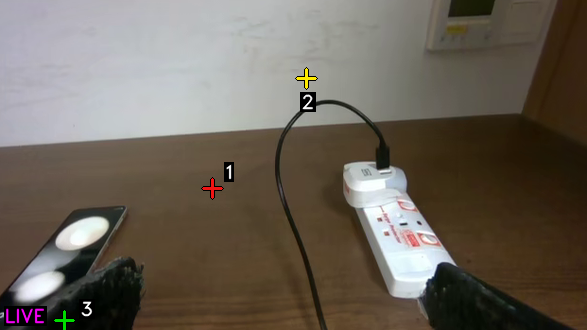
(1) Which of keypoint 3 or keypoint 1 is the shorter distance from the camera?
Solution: keypoint 3
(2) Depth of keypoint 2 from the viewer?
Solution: about 588 mm
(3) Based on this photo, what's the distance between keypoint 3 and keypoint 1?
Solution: about 387 mm
